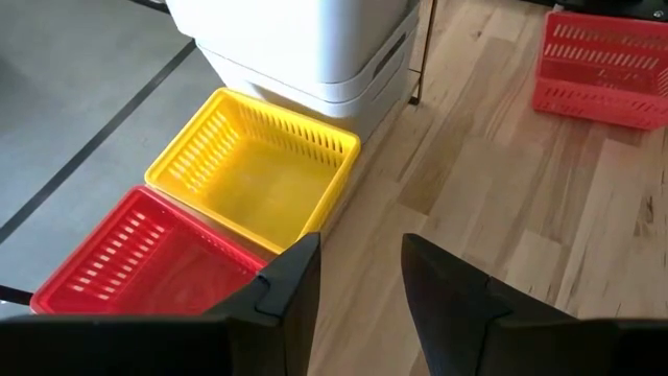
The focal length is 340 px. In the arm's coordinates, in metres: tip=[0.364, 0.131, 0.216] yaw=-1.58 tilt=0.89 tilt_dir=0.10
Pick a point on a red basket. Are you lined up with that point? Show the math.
Red basket: pixel (153, 265)
Spot straight below the gripper: (382, 339)
Gap right in the picture: about -0.230 m
Gap up in the picture: about 0.070 m
Picture right, in the arm's axes = (cos(yaw), sin(yaw)) = (cos(-1.58), sin(-1.58)) = (-0.009, -1.000)
Picture up, in the arm's axes = (-sin(yaw), cos(yaw)) = (1.000, -0.009)
Move = gap right * picture right + gap up * picture up = -0.230 * (-0.009, -1.000) + 0.070 * (1.000, -0.009) = (0.072, 0.229) m
New position = tip + move = (0.364, 0.131) + (0.072, 0.229) = (0.436, 0.360) m
Distance to move = sqrt(0.072^2 + 0.229^2) = 0.240 m
Lined up (within 0.02 m)? 0.240 >= 0.02, so no
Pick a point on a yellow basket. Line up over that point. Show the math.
Yellow basket: pixel (254, 165)
Spot straight below the gripper: (382, 339)
Gap right in the picture: about -0.137 m
Gap up in the picture: about 0.189 m
Picture right, in the arm's axes = (cos(yaw), sin(yaw)) = (cos(-1.58), sin(-1.58)) = (-0.009, -1.000)
Picture up, in the arm's axes = (-sin(yaw), cos(yaw)) = (1.000, -0.009)
Move = gap right * picture right + gap up * picture up = -0.137 * (-0.009, -1.000) + 0.189 * (1.000, -0.009) = (0.190, 0.135) m
New position = tip + move = (0.364, 0.131) + (0.190, 0.135) = (0.554, 0.266) m
Distance to move = sqrt(0.190^2 + 0.135^2) = 0.233 m
Lined up before moving (within 0.02 m)? 0.233 >= 0.02, so no
